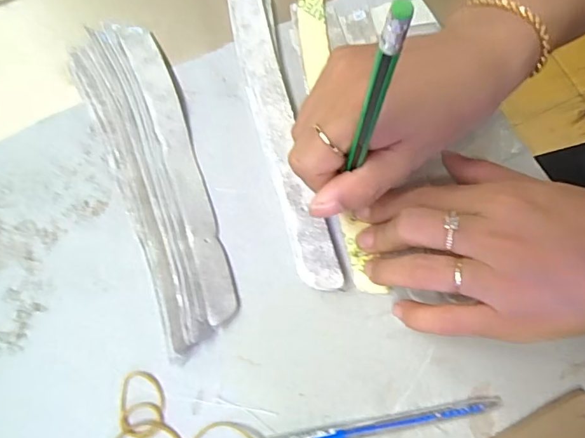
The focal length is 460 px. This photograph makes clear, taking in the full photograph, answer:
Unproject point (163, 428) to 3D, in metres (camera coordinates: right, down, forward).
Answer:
(-0.068, 0.110, 0.239)

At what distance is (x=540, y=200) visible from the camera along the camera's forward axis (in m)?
0.209

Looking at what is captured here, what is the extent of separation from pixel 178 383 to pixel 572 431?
20.8 centimetres

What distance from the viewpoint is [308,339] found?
25.5cm

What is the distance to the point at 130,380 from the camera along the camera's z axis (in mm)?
245

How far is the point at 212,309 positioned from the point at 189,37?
17.9 centimetres

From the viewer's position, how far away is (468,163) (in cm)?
26.0

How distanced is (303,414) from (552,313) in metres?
0.132

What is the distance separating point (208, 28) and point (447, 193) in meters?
0.191

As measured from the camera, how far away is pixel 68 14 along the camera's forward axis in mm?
300

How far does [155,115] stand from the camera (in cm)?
27.3

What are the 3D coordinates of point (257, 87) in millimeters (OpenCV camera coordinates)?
(-21, -79, 276)

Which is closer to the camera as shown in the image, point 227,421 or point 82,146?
point 227,421

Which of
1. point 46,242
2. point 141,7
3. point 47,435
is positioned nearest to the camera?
point 47,435

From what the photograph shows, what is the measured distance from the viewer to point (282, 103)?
0.895 ft

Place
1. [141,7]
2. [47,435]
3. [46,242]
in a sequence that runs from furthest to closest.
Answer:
[141,7]
[46,242]
[47,435]

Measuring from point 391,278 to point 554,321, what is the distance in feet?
0.245

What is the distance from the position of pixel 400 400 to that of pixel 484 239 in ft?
0.328

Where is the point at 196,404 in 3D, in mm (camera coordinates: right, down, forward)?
(-51, 99, 243)

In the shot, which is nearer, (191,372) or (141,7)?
(191,372)

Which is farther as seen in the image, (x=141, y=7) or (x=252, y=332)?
(x=141, y=7)

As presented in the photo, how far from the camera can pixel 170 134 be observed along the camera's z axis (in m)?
0.272

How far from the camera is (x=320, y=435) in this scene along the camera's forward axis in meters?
0.235
